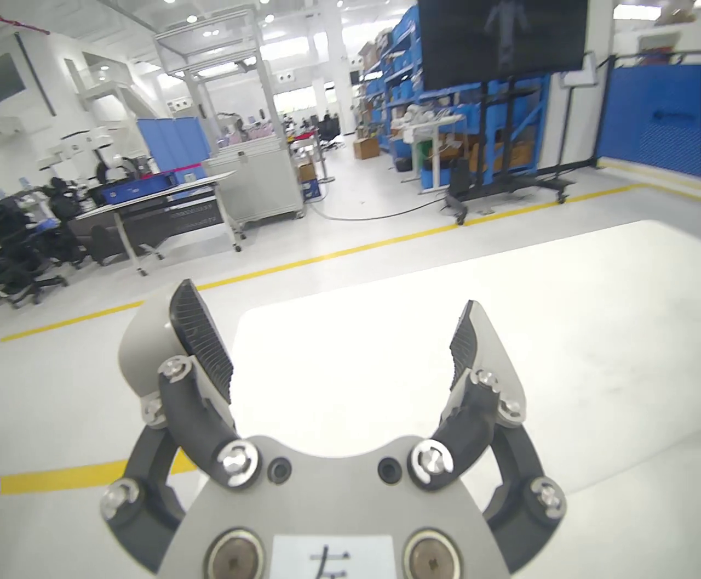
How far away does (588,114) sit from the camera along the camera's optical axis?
252.7 cm

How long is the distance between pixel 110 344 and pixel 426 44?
3.117m

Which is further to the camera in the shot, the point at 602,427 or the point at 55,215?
the point at 55,215

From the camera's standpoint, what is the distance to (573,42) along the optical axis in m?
1.730

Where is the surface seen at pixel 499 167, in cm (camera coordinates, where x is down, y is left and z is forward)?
(-128.5, -167.4, 267.8)

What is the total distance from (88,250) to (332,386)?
4151 millimetres

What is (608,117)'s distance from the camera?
2.434 metres

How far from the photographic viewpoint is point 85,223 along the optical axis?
9.567 ft

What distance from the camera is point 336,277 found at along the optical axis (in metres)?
2.046

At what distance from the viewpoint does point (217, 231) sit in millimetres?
3408

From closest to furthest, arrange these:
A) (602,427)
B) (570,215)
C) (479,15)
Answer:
(602,427) → (479,15) → (570,215)

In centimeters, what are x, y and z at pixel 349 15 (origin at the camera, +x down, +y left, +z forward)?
(-654.4, -20.5, 582.4)

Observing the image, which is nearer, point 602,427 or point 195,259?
point 602,427

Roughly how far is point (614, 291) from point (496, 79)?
7.578ft

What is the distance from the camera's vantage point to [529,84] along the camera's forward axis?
2369mm

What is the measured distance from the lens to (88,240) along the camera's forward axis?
9.888 ft

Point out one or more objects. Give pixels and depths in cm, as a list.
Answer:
- grey cabinet [251,175]: 313.5 cm
- large dark screen [502,39]: 173.9 cm

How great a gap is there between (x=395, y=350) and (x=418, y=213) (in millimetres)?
2643
